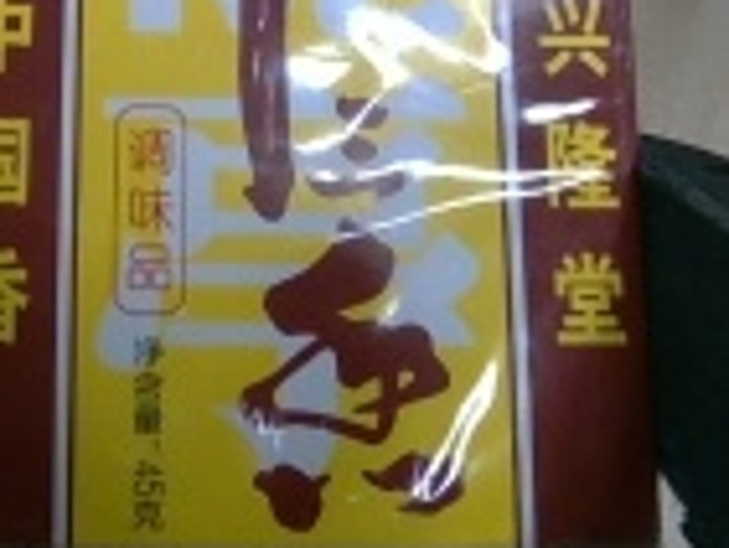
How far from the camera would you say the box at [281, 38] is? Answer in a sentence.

In camera coordinates, the box at [281, 38] has a depth of 0.083m.

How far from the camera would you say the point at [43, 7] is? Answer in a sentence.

Along the camera's viewing axis, the point at [43, 7] is 0.081m out.

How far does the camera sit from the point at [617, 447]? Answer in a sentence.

The point at [617, 447] has a depth from the camera of 0.085m.

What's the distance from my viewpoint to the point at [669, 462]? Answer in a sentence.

The distance between the lens and the point at [669, 462] is 0.087m.

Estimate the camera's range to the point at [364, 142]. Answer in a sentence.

Relative to the camera, the point at [364, 142] sits at a depth of 0.083m.

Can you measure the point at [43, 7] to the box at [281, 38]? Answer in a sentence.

The distance from the point at [43, 7] to the box at [281, 38] is 0.018m.

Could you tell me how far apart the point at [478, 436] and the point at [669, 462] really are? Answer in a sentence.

Measured point to point, the point at [478, 436] and the point at [669, 462] are 0.015m apart.

